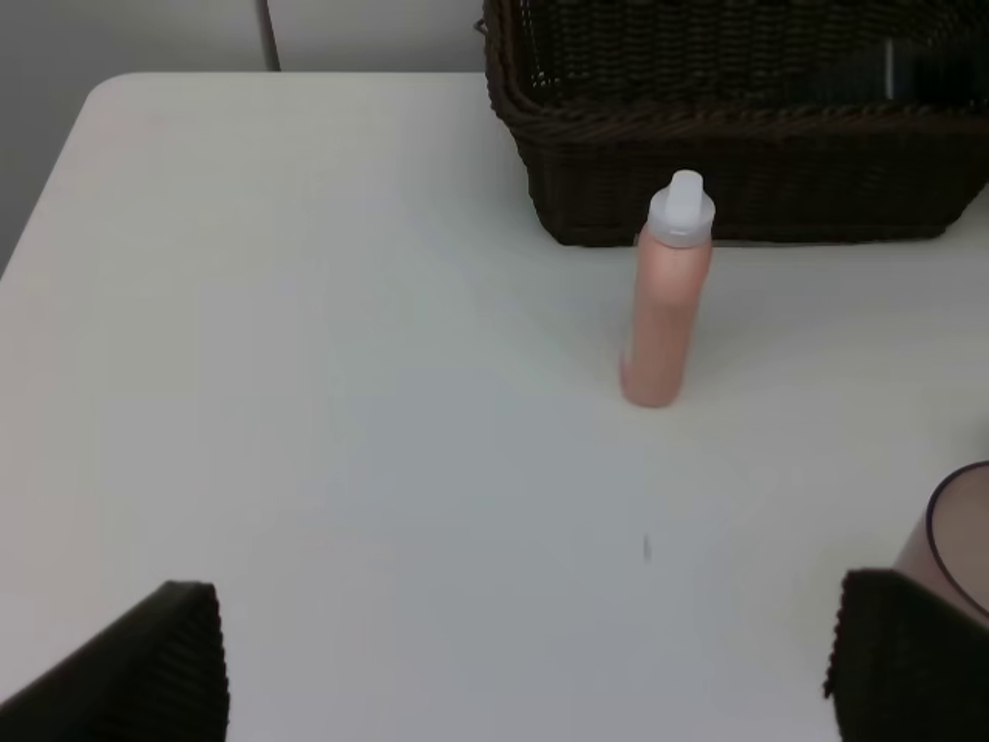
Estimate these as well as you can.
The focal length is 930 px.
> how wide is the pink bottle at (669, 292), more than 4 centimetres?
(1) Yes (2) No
(2)
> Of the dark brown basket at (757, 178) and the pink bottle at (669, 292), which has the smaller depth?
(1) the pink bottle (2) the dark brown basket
(1)
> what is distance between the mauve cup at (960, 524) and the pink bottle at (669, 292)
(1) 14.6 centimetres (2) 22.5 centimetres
(1)
